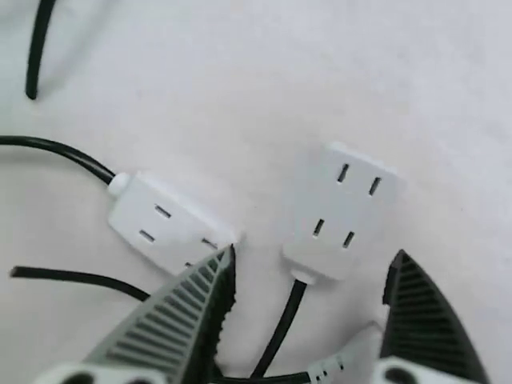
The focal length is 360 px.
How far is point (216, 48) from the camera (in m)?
0.14
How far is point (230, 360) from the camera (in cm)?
16.7
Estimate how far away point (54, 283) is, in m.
0.17
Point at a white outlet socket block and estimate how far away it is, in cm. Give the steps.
Location: (344, 196)
Edges: (289, 196), (371, 237)
Apparent size = sqrt((371 - 289)^2 + (237 - 196)^2) = 92 px
True size ≈ 3.7 cm
Depth = focal length * true size / apparent size = 360 * 3.7 / 92 = 14.5 cm
